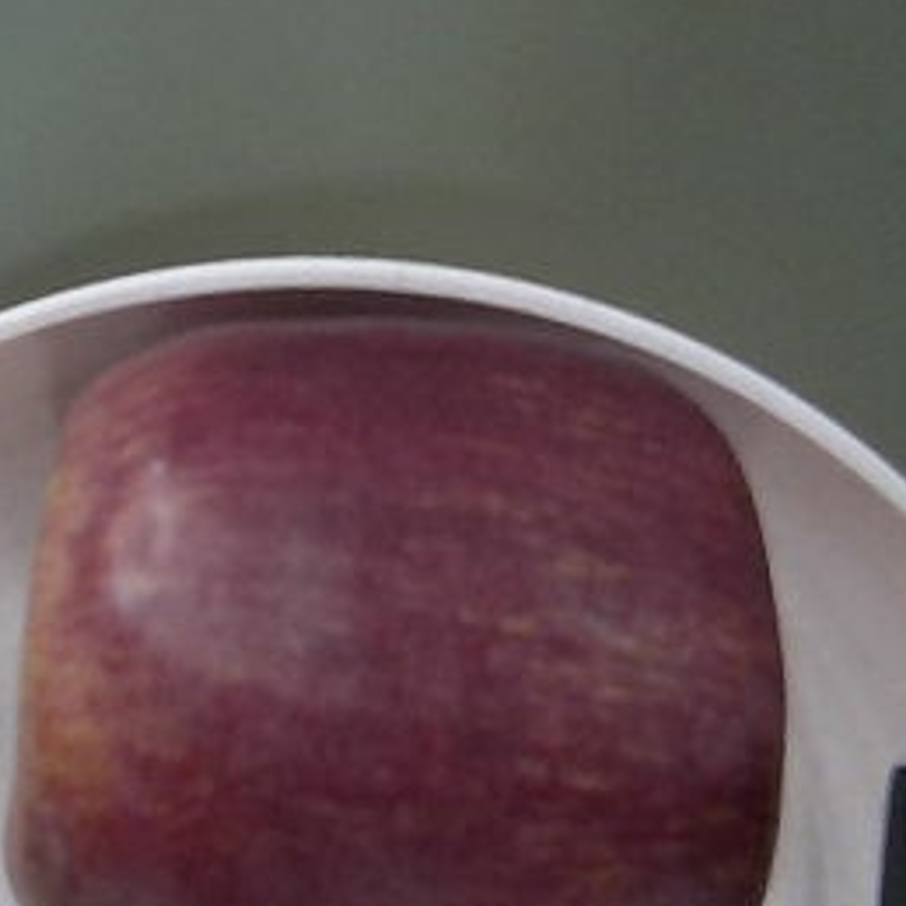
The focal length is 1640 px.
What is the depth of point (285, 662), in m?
0.131
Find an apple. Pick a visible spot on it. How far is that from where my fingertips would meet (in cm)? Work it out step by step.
Where the fingertips would meet: pixel (387, 818), depth ≈ 15.9 cm
Apple: pixel (400, 725), depth ≈ 12.9 cm
Forward = object depth − fingertip depth = 12.9 − 15.9 = -3.0 cm
Right of the fingertips ≈ -0.1 cm
Down from the fingertips ≈ -1.5 cm
Distance = √(forward² + right² + down²) = √((-3.0)² + (-0.1)² + (-1.5)²) = 3.4 cm
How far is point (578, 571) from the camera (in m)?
0.133
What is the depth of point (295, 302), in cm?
17.7
